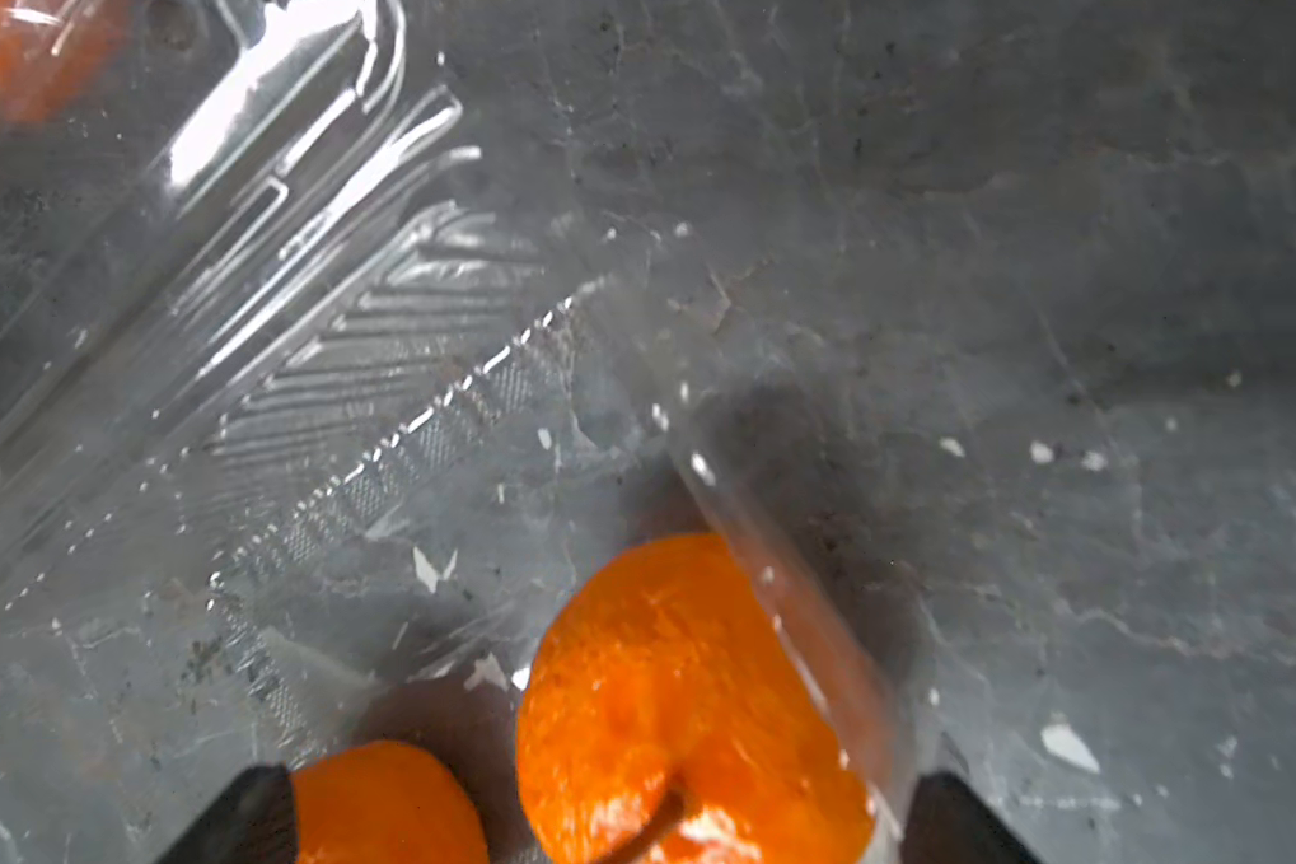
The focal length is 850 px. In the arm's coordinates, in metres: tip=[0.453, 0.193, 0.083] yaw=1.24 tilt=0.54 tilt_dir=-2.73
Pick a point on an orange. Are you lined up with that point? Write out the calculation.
Orange: pixel (665, 706)
Going straight down, the gripper lands at: (704, 668)
Error right in the picture ≈ -0.005 m
Error up in the picture ≈ -0.005 m
Picture right, in the arm's axes = (cos(yaw), sin(yaw)) = (cos(1.24), sin(1.24)) = (0.325, 0.946)
Picture up, in the arm's axes = (-sin(yaw), cos(yaw)) = (-0.946, 0.325)
Move = error right * picture right + error up * picture up = -0.005 * (0.325, 0.946) + (-0.005) * (-0.946, 0.325) = (0.003, -0.006) m
New position = tip + move = (0.453, 0.193) + (0.003, -0.006) = (0.456, 0.187) m
Length of the move = sqrt(0.003^2 + (-0.006)^2) = 0.007 m
Lined up (within 0.02 m)? 0.007 < 0.02, so yes
